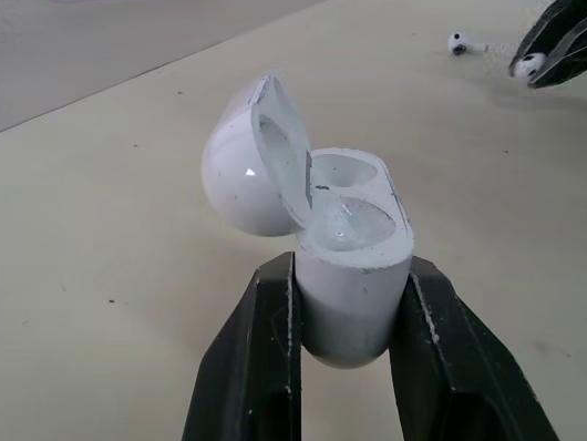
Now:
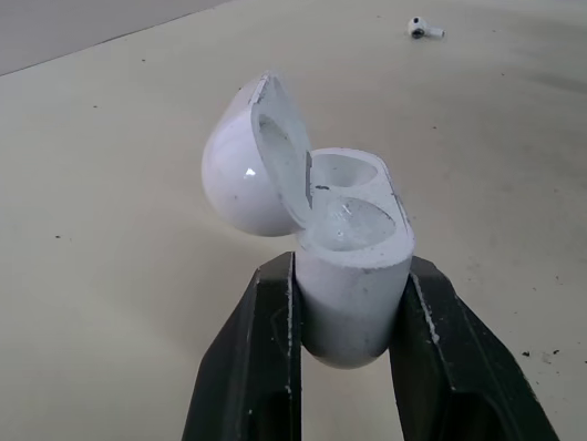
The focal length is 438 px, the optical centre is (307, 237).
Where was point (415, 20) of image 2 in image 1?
[456, 36]
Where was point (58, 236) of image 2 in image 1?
[114, 292]
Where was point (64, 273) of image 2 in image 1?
[126, 337]
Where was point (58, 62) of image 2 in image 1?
[94, 98]
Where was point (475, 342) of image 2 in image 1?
on the gripper
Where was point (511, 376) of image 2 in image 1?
on the gripper
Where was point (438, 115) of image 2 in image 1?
[500, 136]
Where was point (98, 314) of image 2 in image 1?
[169, 386]
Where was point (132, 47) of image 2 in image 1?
[168, 78]
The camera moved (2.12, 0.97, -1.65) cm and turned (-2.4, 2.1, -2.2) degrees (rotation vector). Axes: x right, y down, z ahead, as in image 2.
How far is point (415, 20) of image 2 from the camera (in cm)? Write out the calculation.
Same point in image 1: (456, 36)
Lens distortion: small
Without the rotation = (456, 36) rotated by (2.4, -2.1, 2.2) degrees = (449, 22)
Disparity in x = 449 - 415 = 34 px
Pixels from centre = 449 - 307 = 142 px
Depth = (focal length * move right - pixels from centre * move ahead) / disparity = (438 * 2.12 - 142 * (-1.65)) / 34 = (928.56 - (-234.3)) / 34 = 1162.86 / 34 = 34.2 cm
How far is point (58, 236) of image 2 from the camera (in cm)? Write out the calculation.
Same point in image 1: (114, 292)
Lens distortion: small
Without the rotation = (114, 292) rotated by (2.4, -2.1, 2.2) degrees = (94, 266)
Disparity in x = 94 - 58 = 36 px
Pixels from centre = 94 - 307 = -213 px
Depth = (focal length * move right - pixels from centre * move ahead) / disparity = (438 * 2.12 - (-213) * (-1.65)) / 36 = (928.56 - 351.45) / 36 = 577.11 / 36 = 16.0 cm
